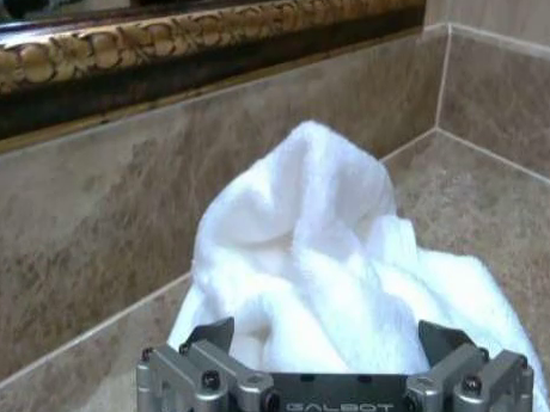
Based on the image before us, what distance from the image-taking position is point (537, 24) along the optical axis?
0.460m

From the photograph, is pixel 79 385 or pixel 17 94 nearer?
pixel 17 94

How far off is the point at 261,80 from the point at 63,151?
0.530 feet

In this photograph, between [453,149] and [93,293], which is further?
[453,149]

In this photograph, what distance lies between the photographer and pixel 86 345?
0.309 meters

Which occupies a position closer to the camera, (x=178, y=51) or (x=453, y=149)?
(x=178, y=51)

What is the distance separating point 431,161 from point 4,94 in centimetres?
46.3

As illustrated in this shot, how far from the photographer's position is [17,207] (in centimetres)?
25.8

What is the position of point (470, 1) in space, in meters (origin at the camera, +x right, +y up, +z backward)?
(0.270, 0.212, -0.515)

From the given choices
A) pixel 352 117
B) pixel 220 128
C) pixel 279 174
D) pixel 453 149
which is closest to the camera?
pixel 279 174

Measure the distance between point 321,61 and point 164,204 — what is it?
185 mm

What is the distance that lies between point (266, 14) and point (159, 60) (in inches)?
3.70

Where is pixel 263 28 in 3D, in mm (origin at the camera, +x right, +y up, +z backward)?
(-9, 110, -322)

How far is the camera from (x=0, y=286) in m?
0.266

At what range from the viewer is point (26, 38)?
0.754 feet

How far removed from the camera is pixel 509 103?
0.494 m

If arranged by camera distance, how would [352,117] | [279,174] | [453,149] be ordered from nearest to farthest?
[279,174]
[352,117]
[453,149]

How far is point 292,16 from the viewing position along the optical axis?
1.107ft

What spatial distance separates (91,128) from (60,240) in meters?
0.063

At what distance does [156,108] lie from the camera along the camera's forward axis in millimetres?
297

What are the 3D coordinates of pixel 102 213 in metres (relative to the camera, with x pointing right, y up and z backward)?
(-0.124, -0.004, -0.294)

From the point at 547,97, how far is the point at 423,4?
177mm

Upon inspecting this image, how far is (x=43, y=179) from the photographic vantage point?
263 millimetres
